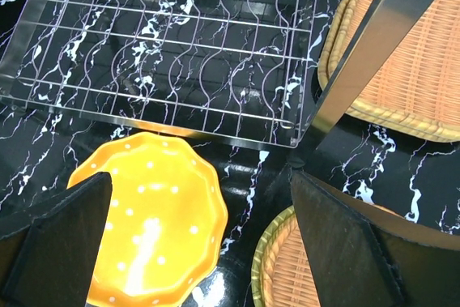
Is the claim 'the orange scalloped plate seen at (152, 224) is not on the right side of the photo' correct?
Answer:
yes
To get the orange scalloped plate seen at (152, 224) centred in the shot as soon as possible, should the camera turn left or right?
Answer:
left
